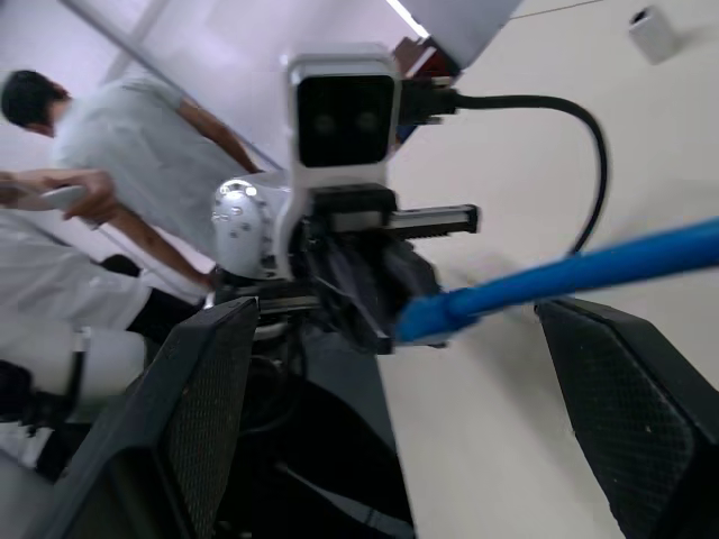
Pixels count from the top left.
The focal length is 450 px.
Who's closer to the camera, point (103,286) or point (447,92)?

Closer: point (447,92)

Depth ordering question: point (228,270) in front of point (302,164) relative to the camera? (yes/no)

No

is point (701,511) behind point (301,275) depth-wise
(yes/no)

No

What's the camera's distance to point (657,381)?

6.3 cm or so.

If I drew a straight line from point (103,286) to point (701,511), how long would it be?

Just about 104.8 cm.

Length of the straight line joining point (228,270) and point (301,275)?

It comes to 9.7 cm.

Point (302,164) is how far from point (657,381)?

14.6 cm or so.

